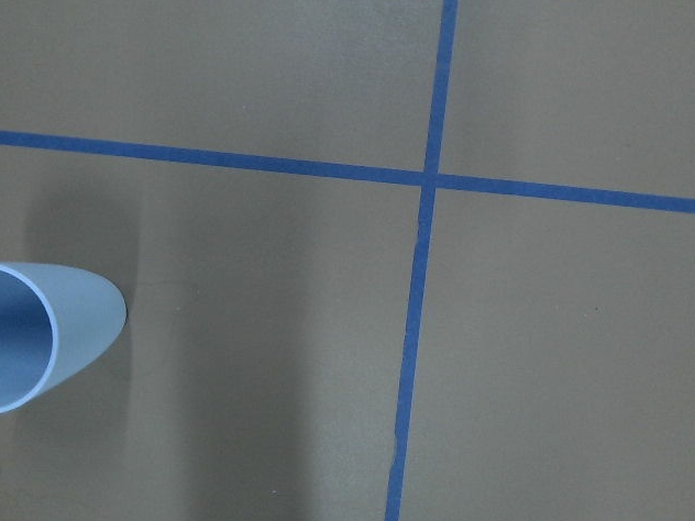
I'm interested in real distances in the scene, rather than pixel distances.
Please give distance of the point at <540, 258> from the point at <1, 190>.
About 38.1 centimetres
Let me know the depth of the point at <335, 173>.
About 35.2 centimetres
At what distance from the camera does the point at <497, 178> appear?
About 35.0 centimetres
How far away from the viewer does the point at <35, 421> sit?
About 36.5 centimetres
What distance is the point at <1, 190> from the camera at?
About 35.7 centimetres
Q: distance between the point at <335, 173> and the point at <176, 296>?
About 14.2 centimetres
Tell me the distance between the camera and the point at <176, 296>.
About 35.9 centimetres
